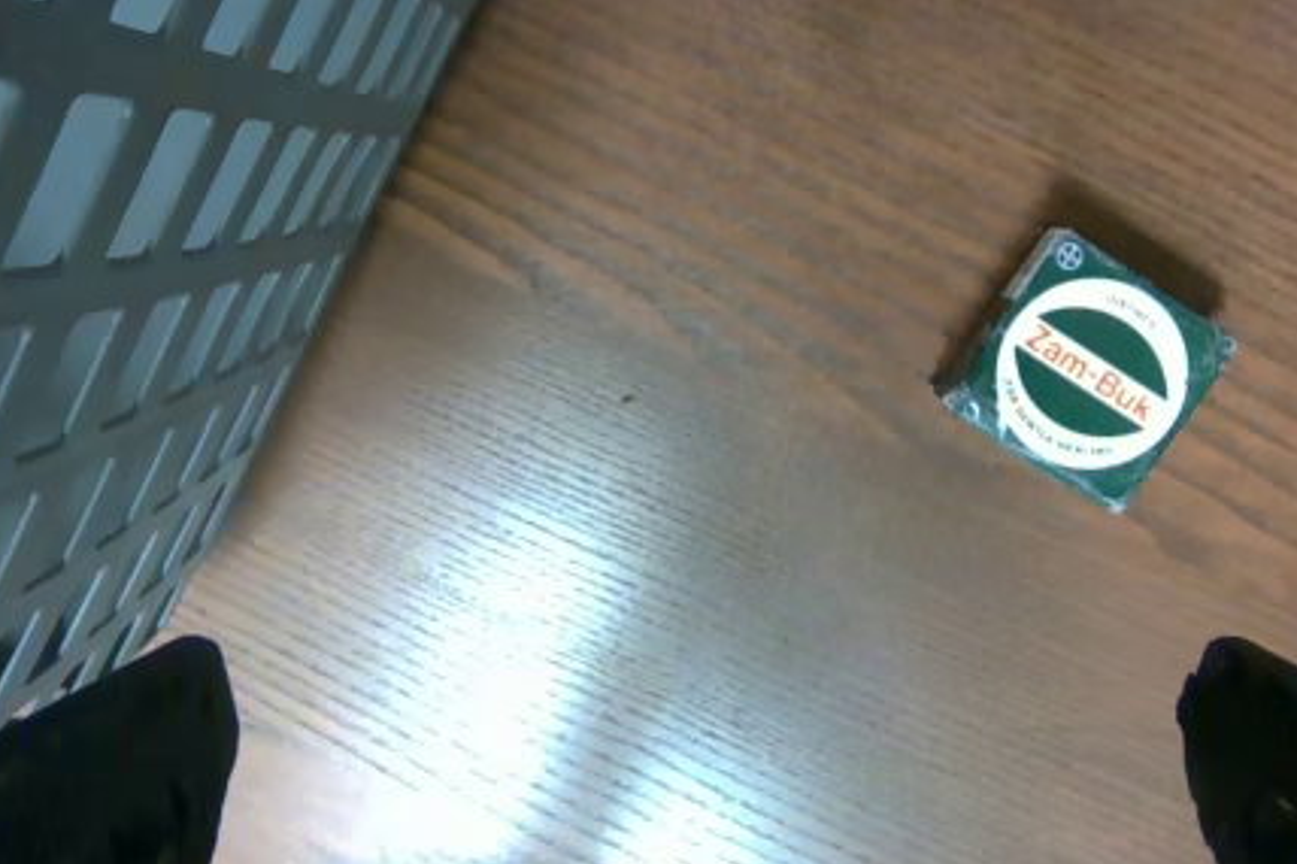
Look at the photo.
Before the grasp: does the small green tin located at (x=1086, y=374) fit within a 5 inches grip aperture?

Yes

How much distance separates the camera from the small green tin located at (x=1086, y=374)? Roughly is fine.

11 inches

